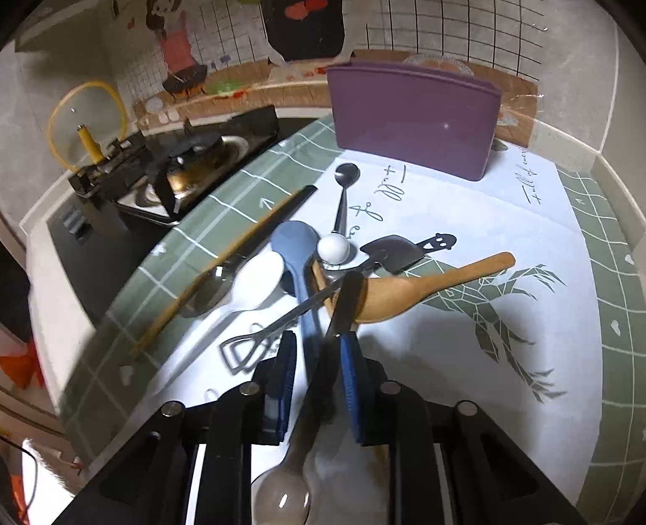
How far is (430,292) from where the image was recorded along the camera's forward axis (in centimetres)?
15.7

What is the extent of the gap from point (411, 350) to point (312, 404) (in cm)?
6.3

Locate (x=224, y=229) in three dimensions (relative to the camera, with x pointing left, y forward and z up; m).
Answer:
(0.085, 0.213, 0.029)

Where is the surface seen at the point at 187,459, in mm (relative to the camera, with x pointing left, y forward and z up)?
(38, 50, -55)

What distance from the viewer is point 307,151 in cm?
28.8

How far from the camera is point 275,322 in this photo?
155 millimetres

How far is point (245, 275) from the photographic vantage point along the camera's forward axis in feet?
0.57

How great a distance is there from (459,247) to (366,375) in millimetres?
142

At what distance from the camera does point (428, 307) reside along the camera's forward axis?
0.15m

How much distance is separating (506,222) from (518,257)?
0.139ft

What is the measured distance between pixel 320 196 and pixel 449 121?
15.1cm

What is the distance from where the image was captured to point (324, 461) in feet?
0.33

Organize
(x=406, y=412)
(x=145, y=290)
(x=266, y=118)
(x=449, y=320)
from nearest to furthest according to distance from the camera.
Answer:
(x=406, y=412) → (x=449, y=320) → (x=145, y=290) → (x=266, y=118)

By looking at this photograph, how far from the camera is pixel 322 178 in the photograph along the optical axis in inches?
10.15

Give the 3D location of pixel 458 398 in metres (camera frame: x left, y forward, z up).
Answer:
(-0.074, 0.113, -0.073)

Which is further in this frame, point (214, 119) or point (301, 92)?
point (214, 119)

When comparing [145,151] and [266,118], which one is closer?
[266,118]

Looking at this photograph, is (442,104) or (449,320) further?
(442,104)

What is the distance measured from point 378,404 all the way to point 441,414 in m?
0.02

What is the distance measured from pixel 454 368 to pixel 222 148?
1.134 ft

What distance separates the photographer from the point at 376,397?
75 mm

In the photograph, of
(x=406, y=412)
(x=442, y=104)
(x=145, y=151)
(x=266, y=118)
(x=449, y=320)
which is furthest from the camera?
(x=145, y=151)

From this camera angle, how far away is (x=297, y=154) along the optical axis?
280mm
